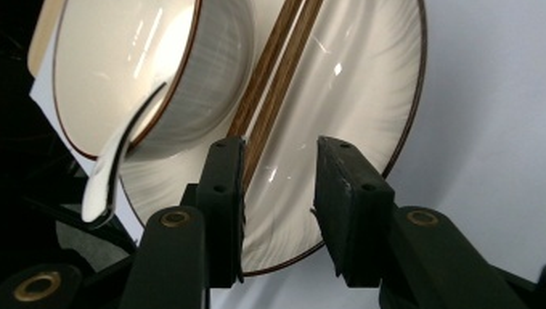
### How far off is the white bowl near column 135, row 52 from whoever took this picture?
193 millimetres

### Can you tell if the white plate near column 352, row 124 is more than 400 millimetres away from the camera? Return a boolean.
false

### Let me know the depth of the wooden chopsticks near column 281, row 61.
157 millimetres

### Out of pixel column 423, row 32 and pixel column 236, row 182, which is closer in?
pixel column 236, row 182

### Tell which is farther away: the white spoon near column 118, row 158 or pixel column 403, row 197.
pixel column 403, row 197

